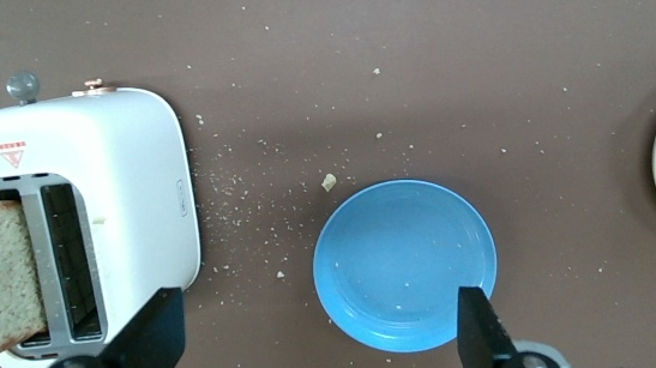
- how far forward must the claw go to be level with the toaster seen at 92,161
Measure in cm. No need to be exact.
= 19
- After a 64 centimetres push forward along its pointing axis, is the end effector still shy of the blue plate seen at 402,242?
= no
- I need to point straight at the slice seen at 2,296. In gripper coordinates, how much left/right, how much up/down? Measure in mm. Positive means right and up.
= [-246, -82]
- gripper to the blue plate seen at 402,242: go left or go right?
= right
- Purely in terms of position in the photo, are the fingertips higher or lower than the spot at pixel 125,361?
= higher
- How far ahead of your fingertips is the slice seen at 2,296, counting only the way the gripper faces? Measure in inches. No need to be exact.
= 7
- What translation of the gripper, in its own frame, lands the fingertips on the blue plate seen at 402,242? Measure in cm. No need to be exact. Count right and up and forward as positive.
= [7, -10, 34]
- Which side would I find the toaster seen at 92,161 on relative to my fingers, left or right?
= left
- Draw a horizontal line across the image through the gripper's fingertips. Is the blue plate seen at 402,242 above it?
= yes
